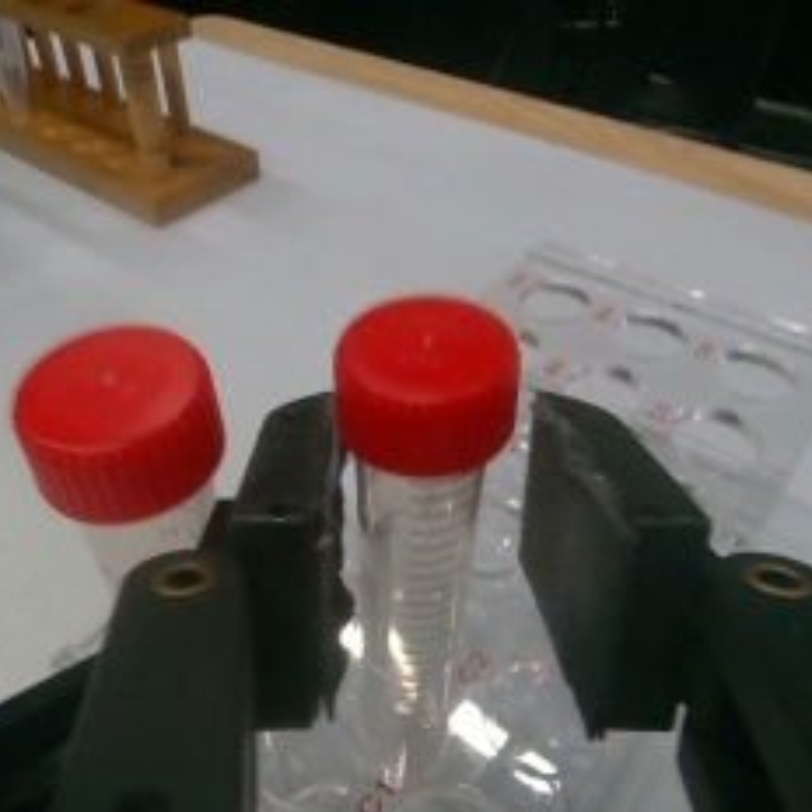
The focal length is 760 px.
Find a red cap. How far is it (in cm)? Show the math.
Location: (120, 435)
Edges: (28, 455), (211, 395)
Span in pixels = sqrt((211 - 28)^2 + (455 - 395)^2) = 193 px
Physical span: about 1.9 cm
Depth = focal length * physical span / span in pixels = 760 * 1.9 / 193 = 7.5 cm
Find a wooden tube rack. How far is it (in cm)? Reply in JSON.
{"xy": [106, 131], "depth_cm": 40.5}
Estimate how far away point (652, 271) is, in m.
0.320
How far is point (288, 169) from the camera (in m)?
0.396
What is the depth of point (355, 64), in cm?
56.3
